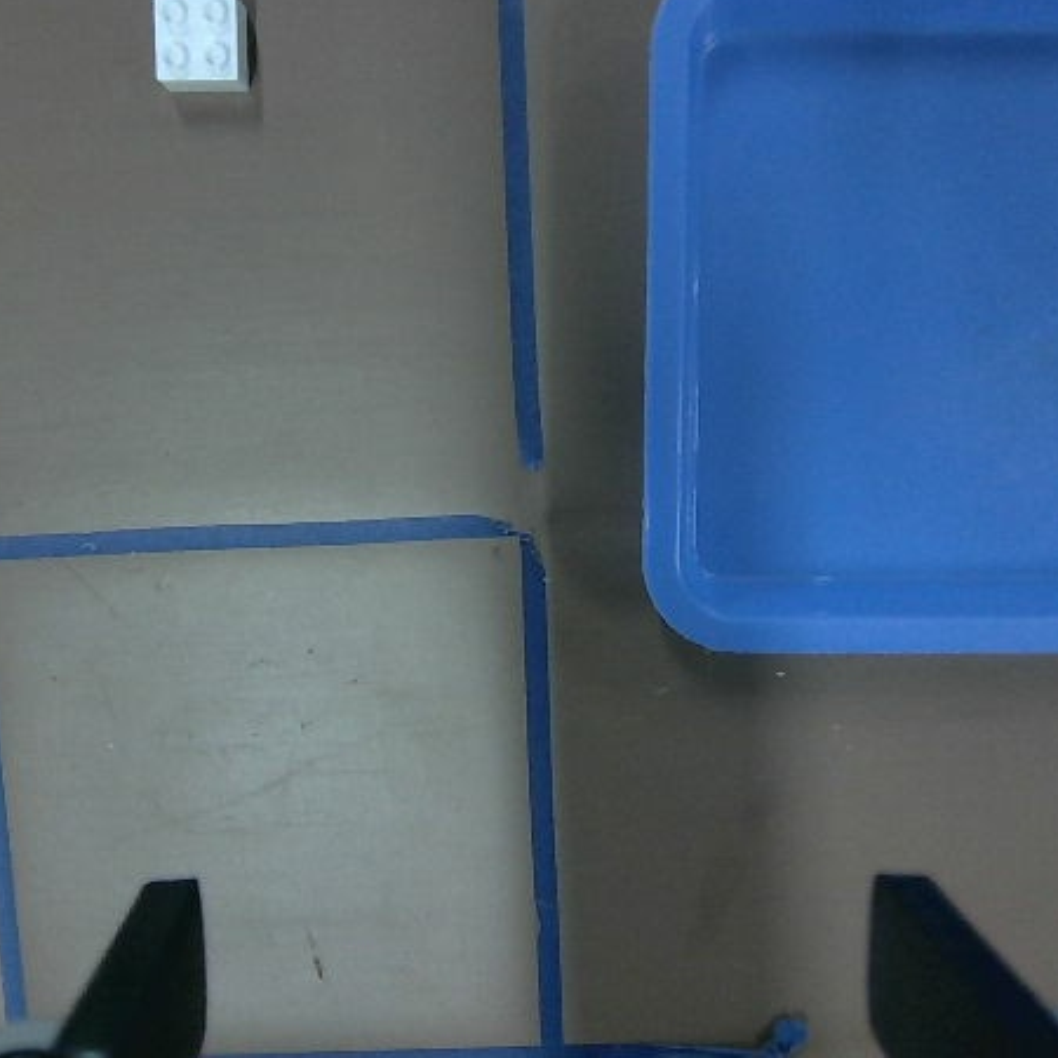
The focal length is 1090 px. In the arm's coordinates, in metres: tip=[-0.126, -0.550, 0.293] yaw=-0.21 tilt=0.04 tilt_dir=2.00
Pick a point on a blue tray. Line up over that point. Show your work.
Blue tray: at (925, 377)
Going straight down, the gripper lands at: (510, 575)
Gap right in the picture ≈ 0.170 m
Gap up in the picture ≈ 0.079 m
Picture right, in the arm's axes = (cos(yaw), sin(yaw)) = (cos(-0.21), sin(-0.21)) = (0.978, -0.208)
Picture up, in the arm's axes = (-sin(yaw), cos(yaw)) = (0.208, 0.978)
Move = gap right × picture right + gap up × picture up = 0.170 × (0.978, -0.208) + 0.079 × (0.208, 0.978) = (0.183, 0.042) m
Goal = tip + move = (-0.126, -0.550) + (0.183, 0.042) = (0.057, -0.508) m
Distance to move = √(0.183² + 0.042²) = 0.188 m
Lined up to begin with (within 0.02 m)? 0.188 ≥ 0.02, so no
